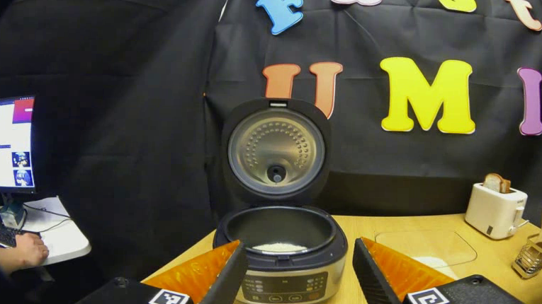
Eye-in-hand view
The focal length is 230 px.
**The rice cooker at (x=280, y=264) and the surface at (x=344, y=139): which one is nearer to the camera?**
rice cooker at (x=280, y=264)

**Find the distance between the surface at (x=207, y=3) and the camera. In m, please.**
0.851

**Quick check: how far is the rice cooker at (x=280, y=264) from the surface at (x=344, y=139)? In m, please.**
0.558

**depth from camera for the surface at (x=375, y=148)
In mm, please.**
664

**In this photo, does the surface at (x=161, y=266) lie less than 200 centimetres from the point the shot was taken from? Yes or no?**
yes

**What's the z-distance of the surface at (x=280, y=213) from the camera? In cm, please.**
41.3

